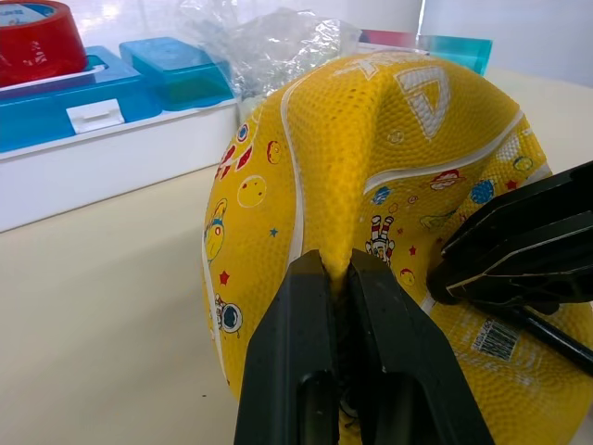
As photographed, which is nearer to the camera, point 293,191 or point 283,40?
point 293,191

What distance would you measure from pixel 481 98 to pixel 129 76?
0.934ft

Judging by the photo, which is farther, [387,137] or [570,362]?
[570,362]

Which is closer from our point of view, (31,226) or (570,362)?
(570,362)

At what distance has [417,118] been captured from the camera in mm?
109

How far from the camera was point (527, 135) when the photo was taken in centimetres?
14.9

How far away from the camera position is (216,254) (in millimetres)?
129

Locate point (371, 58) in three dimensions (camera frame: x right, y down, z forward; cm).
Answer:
(2.2, -4.7, 10.5)

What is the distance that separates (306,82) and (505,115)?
0.082 m

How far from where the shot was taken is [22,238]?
11.41 inches

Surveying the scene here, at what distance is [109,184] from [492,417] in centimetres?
32.2

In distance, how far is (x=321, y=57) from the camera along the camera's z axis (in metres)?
0.353

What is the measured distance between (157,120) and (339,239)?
0.937 feet

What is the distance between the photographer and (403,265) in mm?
149

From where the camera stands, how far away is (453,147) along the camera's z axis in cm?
12.5

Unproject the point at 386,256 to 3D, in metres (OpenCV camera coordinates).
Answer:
(0.035, 0.013, 0.141)

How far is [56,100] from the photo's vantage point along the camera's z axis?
0.275 m

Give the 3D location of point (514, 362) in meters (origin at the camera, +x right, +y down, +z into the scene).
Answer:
(0.080, 0.051, 0.134)

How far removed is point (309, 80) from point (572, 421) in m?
0.141

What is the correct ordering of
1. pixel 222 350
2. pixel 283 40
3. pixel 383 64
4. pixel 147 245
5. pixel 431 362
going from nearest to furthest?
pixel 431 362, pixel 383 64, pixel 222 350, pixel 147 245, pixel 283 40

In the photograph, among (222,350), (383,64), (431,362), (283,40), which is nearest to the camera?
(431,362)

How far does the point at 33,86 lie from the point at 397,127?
0.315 meters

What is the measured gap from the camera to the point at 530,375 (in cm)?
13.0
